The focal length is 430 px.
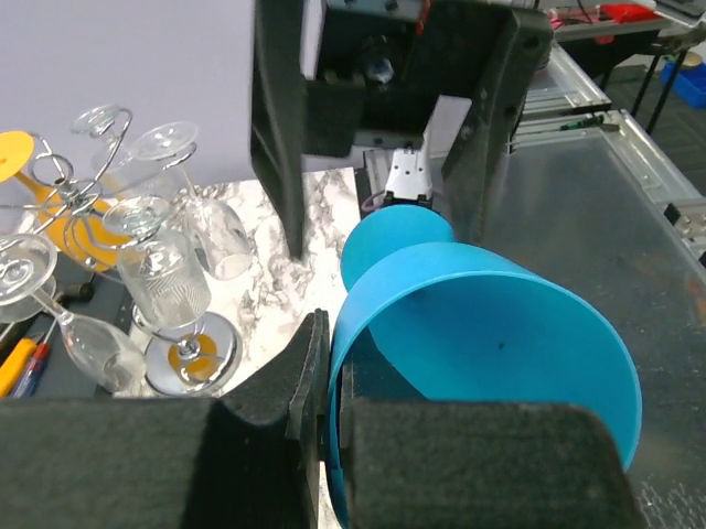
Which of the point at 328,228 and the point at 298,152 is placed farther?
the point at 328,228

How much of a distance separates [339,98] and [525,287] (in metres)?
0.146

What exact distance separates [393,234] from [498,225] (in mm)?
576

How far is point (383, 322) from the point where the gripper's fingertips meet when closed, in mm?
34

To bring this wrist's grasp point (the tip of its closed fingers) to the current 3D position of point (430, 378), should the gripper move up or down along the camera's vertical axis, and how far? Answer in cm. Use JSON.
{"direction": "down", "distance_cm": 2.5}

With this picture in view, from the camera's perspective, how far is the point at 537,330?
0.144 meters

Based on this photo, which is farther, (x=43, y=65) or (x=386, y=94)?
(x=43, y=65)

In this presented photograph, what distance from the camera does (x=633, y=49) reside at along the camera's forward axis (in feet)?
4.466

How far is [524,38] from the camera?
0.201 metres

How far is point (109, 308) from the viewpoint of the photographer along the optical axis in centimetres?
68.2

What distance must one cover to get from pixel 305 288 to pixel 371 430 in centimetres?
70.1

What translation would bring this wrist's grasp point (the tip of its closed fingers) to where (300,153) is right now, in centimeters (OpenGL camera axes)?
(-2.0, 7.3, -5.4)

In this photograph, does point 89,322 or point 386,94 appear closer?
point 386,94

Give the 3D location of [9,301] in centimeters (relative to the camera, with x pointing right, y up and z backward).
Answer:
(-26.6, -2.4, -32.7)

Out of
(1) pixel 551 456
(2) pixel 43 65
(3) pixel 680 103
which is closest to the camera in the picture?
(1) pixel 551 456

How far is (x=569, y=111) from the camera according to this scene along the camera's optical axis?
0.976m

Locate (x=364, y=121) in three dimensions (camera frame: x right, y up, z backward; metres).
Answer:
(0.005, 0.088, -0.256)

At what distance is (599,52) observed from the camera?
1309 mm

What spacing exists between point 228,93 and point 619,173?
767 mm

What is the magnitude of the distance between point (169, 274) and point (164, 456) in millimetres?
389

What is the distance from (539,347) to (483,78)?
0.497ft

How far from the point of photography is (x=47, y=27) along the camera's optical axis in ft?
2.291

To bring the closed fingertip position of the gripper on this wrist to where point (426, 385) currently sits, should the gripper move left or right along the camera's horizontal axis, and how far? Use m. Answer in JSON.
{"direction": "right", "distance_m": 0.035}

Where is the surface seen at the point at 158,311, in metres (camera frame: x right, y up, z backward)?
(-0.186, -0.039, -0.403)

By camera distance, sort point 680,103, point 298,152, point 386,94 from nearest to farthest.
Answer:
point 298,152, point 386,94, point 680,103

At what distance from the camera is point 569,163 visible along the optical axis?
868mm

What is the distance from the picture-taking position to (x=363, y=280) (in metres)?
0.139
